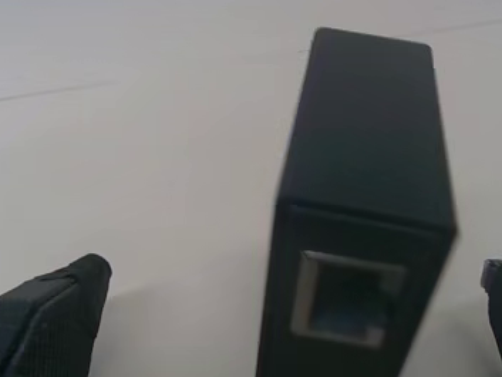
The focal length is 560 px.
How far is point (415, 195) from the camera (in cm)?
6.4
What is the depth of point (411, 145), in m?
0.073
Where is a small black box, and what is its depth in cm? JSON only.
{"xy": [360, 256], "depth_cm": 6.5}
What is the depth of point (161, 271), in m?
0.124
